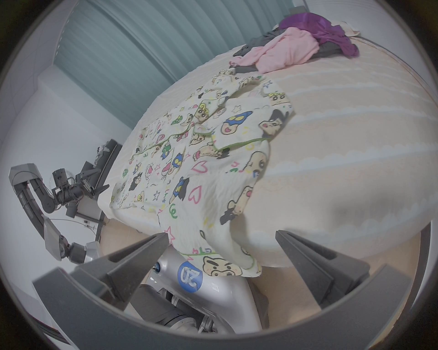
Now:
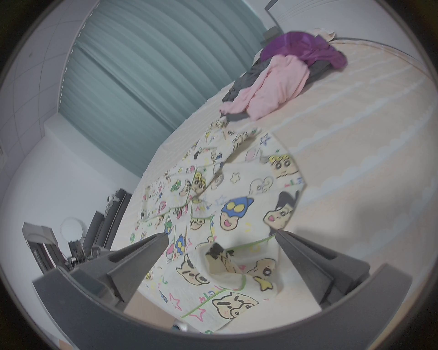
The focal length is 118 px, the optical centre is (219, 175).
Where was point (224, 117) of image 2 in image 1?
[233, 68]
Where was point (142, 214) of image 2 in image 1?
[138, 149]
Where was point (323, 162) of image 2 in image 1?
[310, 102]
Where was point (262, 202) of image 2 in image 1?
[259, 114]
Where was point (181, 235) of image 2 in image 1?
[178, 153]
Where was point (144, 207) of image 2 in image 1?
[140, 144]
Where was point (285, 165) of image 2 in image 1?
[281, 97]
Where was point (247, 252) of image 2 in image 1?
[242, 149]
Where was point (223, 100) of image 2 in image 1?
[234, 55]
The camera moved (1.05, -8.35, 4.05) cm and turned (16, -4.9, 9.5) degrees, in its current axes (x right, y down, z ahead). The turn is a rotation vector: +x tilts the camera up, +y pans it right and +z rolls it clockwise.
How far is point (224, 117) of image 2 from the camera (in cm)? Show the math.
Match in image 1: (233, 68)
Lens distortion: too large to triangulate
Estimated depth ≈ 37.8 cm
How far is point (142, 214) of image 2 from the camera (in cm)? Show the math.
Match in image 1: (138, 149)
Lens distortion: too large to triangulate
Estimated depth ≈ 41.1 cm
